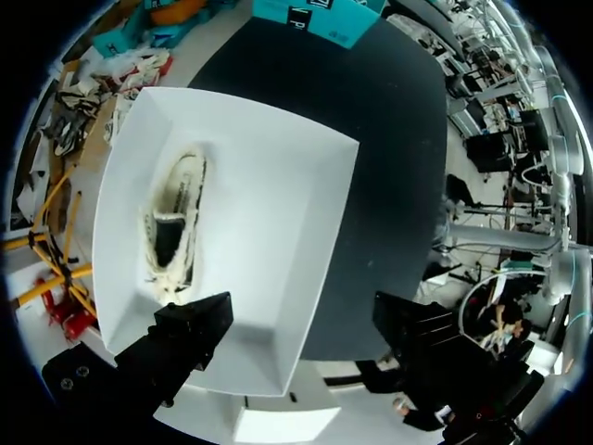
Q1. In this image, which is closer: point (433,118) or point (286,177)?
A1. Point (286,177) is closer.

Q2. Can you tell how far point (295,81) is from the camera? No need to be exact.
A2. Roughly 328 mm from the viewpoint.

Q3. depth check: point (239,159) beyond point (462,159)? (yes/no)
A3. No

Q4. Give me the range from the camera to point (236,358). No need to be exact.
A4. 271 mm, roughly.

Q5. Find out if point (233,75) is farther than 640 mm from the camera
(yes/no)
A5. No

Q6. Report the point-to-point distance between point (462,159) and point (239,159). No need to be exact.
A6. About 2545 mm.

Q7. Tell me how far it is between point (233,75) and point (433,118). No need to be exact.
A7. They're about 599 mm apart.

